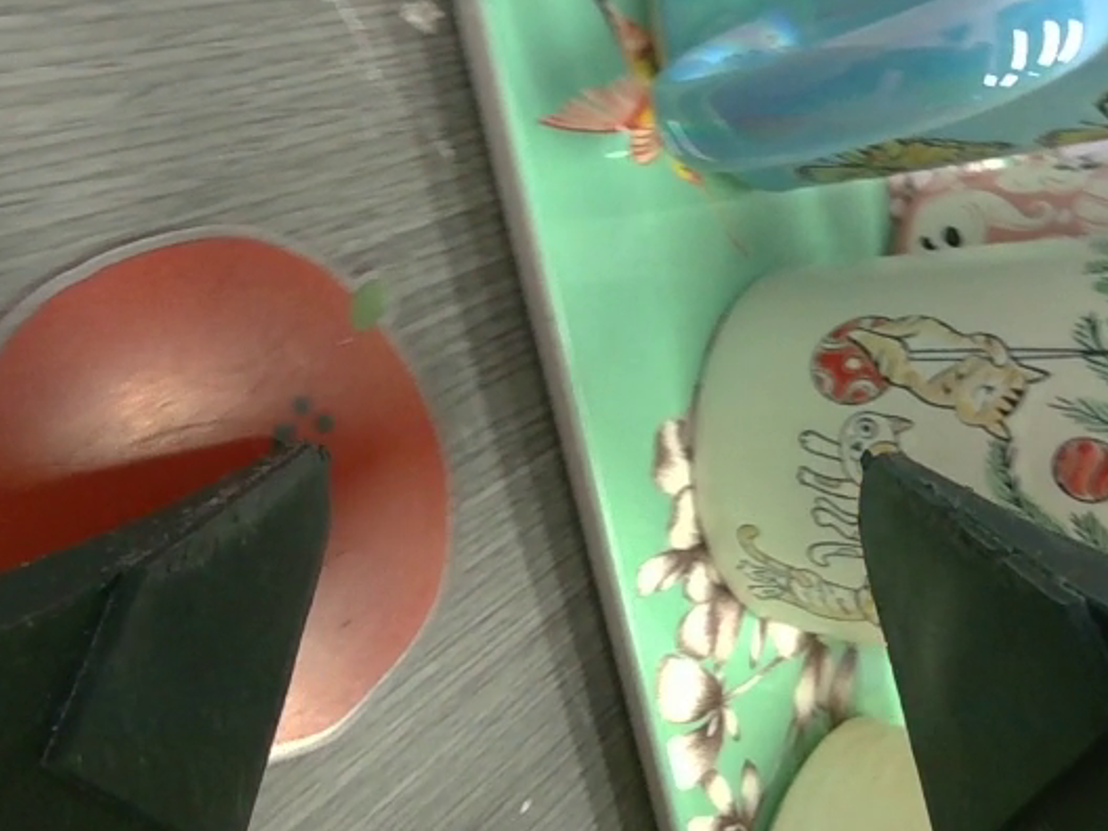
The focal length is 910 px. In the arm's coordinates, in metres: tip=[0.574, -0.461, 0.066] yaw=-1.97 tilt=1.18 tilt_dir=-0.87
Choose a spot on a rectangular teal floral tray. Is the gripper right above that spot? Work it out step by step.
Rectangular teal floral tray: at (645, 248)
Spot straight below the gripper: (443, 459)
Offset right in the picture ~ 0.053 m
Offset up in the picture ~ 0.049 m
Picture right, in the arm's axes = (cos(yaw), sin(yaw)) = (cos(-1.97), sin(-1.97)) = (-0.389, -0.921)
Picture up, in the arm's axes = (-sin(yaw), cos(yaw)) = (0.921, -0.389)
Move = offset right * picture right + offset up * picture up = 0.053 * (-0.389, -0.921) + 0.049 * (0.921, -0.389) = (0.025, -0.068) m
New position = tip + move = (0.574, -0.461) + (0.025, -0.068) = (0.599, -0.529) m
Length of the move = sqrt(0.025**2 + (-0.068)**2) = 0.072 m
Lined up (within 0.02 m)? 0.072 >= 0.02, so no
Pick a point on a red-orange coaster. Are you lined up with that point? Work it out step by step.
Red-orange coaster: at (181, 357)
Spot straight below the gripper: (443, 459)
Offset right in the picture ~ -0.050 m
Offset up in the picture ~ 0.016 m
Picture right, in the arm's axes = (cos(yaw), sin(yaw)) = (cos(-1.97), sin(-1.97)) = (-0.389, -0.921)
Picture up, in the arm's axes = (-sin(yaw), cos(yaw)) = (0.921, -0.389)
Move = offset right * picture right + offset up * picture up = -0.050 * (-0.389, -0.921) + 0.016 * (0.921, -0.389) = (0.034, 0.040) m
New position = tip + move = (0.574, -0.461) + (0.034, 0.040) = (0.608, -0.421) m
Length of the move = sqrt(0.034**2 + 0.040**2) = 0.052 m
Lined up (within 0.02 m)? 0.052 >= 0.02, so no
